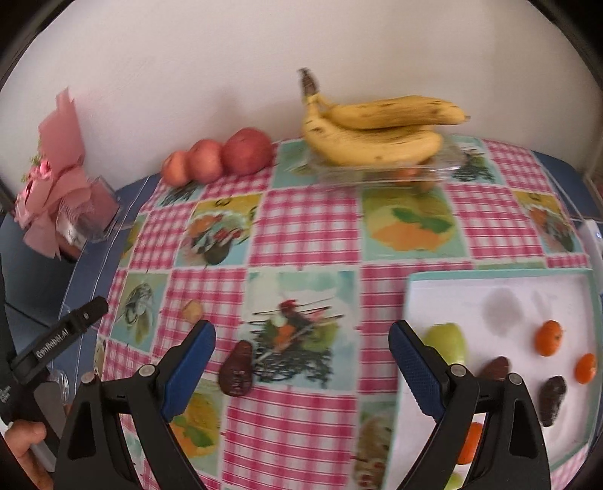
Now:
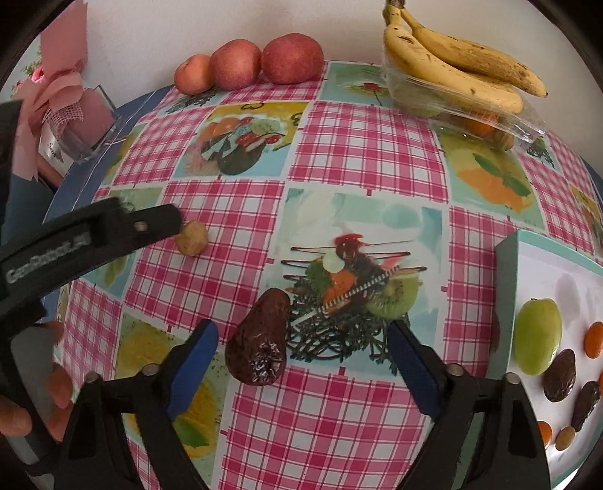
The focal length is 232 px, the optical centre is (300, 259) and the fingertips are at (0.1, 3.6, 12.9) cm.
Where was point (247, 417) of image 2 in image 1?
[235, 421]
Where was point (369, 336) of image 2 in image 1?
[304, 365]
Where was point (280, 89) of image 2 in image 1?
[243, 181]
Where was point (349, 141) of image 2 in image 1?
[289, 229]
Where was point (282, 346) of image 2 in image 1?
[248, 372]
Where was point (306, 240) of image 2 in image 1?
[262, 307]
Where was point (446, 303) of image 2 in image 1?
[360, 337]
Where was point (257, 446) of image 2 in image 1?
[244, 441]
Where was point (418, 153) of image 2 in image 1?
[340, 226]
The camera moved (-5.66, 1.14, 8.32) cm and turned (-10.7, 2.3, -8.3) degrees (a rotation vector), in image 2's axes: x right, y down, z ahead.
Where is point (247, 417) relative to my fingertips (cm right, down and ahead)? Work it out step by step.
In image 1: (235, 421)
Lens distortion: too large to triangulate
Depth ~ 12.0 cm
Right of the camera ~ -3.4 cm
Down from the camera ~ 10.1 cm
Offset = (right, down, depth) - fingertips = (-3.4, 10.1, 12.0) - (0.1, 3.6, 12.9) = (-3.5, 6.5, -0.9) cm
Between the fingers? no
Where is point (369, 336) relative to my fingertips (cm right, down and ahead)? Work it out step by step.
In image 1: (304, 365)
Lens distortion: small
With the camera's turn undone = (304, 365) rotated by (10.7, -2.3, 8.3) degrees = (283, 315)
Parallax in x = 283 - 369 = -86 px
Pixels from centre = 283 - 300 = -17 px
Depth = (focal length * move right - pixels from centre * move ahead) / parallax = (232 * (-5.66) - (-17) * 8.32) / (-86) = (-1313.12 - (-141.44)) / (-86) = -1171.68 / (-86) = 13.6 cm
Right of the camera ~ 4.4 cm
Down from the camera ~ 4.9 cm
Offset = (right, down, depth) - fingertips = (4.4, 4.9, 13.6) - (0.1, 3.6, 12.9) = (4.3, 1.3, 0.7) cm
Between the fingers? maybe
